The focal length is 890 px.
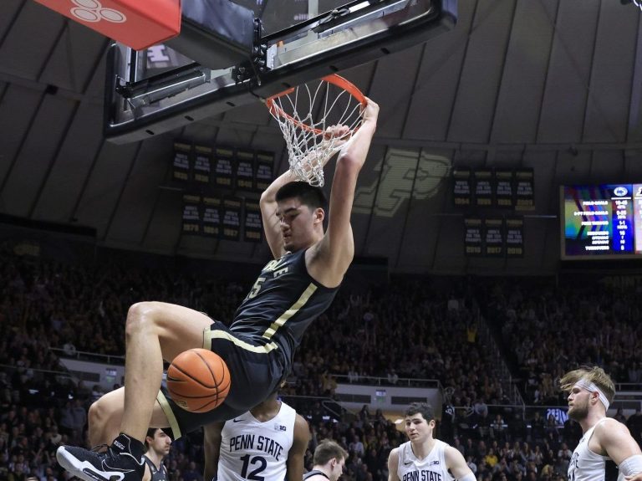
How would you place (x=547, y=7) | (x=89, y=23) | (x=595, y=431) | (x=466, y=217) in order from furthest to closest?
(x=466, y=217)
(x=547, y=7)
(x=595, y=431)
(x=89, y=23)

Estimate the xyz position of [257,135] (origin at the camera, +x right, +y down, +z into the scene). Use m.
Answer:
(-1.97, -3.24, 27.44)

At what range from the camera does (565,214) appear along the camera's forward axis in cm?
2764

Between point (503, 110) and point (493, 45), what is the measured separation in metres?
2.58

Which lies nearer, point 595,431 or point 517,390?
point 595,431

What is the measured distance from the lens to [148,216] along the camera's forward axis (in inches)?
1115

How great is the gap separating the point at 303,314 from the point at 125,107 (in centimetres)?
387

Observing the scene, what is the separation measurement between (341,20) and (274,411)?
11.3ft

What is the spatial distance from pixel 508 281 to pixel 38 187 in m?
16.0

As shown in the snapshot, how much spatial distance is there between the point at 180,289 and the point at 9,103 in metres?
7.50

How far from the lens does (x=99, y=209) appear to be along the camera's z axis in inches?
1093

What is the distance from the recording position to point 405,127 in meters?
27.5

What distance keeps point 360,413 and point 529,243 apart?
35.9 ft

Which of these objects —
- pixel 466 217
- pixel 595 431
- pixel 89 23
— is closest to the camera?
pixel 89 23

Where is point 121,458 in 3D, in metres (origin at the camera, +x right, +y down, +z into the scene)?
(-0.96, 1.05, 4.30)

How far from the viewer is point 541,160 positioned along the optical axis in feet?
95.1

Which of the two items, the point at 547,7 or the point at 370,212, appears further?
the point at 370,212

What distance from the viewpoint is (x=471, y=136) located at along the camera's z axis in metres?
27.9

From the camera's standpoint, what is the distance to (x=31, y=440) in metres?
16.9

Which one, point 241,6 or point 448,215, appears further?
point 448,215

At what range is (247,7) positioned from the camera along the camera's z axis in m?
8.02

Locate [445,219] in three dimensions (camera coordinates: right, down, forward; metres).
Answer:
(4.21, -0.70, 30.05)

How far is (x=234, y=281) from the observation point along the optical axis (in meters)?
29.5
